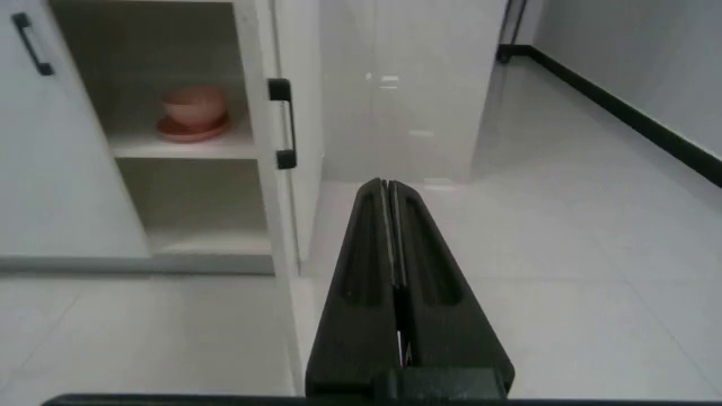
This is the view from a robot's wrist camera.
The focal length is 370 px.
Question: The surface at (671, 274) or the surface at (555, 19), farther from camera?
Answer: It would be the surface at (555, 19).

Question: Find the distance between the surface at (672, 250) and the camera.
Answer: That's 3.6 ft.

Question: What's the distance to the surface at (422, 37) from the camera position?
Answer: Depth: 3.6 ft.

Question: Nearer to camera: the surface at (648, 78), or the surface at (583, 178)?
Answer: It looks like the surface at (583, 178) is nearer.

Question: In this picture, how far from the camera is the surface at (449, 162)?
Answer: I'd estimate 4.4 ft.

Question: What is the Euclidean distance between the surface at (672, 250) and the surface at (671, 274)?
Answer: Around 0.4 ft, point to point.

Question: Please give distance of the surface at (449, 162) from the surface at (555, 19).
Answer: approx 6.0 ft

